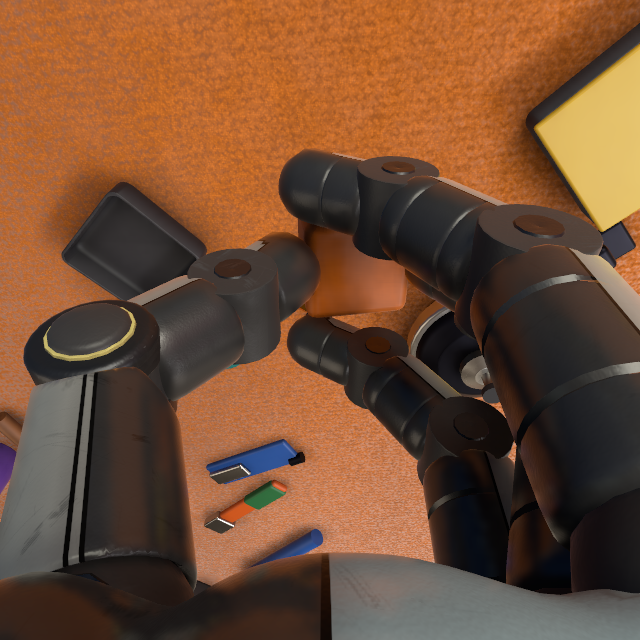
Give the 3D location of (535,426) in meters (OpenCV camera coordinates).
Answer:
(0.029, 0.014, 0.059)

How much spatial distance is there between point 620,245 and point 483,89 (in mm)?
204

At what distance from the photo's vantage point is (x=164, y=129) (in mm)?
378

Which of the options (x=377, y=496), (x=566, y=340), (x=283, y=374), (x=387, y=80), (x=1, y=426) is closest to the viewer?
(x=566, y=340)

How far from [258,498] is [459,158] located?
568 millimetres

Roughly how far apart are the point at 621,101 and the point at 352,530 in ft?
2.350

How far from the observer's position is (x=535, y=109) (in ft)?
1.155

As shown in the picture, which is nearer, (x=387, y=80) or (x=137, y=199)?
(x=387, y=80)

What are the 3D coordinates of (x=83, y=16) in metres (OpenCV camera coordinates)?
(-0.176, -0.225, 0.331)

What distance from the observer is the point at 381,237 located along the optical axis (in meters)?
0.112

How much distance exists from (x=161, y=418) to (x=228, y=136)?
0.342 meters

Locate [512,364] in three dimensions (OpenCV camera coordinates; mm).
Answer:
(29, 7, 68)

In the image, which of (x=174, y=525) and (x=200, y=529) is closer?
(x=174, y=525)

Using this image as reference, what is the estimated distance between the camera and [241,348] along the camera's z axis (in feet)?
0.407

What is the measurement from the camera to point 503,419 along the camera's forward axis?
0.415ft

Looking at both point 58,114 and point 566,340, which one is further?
point 58,114

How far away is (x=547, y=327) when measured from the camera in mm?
65

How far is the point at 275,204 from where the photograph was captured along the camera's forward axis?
416mm

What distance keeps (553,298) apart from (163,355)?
0.083 metres

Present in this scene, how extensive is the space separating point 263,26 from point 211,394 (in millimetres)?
412

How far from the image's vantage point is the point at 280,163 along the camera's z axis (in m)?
0.393

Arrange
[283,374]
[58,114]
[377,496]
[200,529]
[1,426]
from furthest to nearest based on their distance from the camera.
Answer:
[200,529] → [377,496] → [1,426] → [283,374] → [58,114]

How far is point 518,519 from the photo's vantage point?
8.1 cm
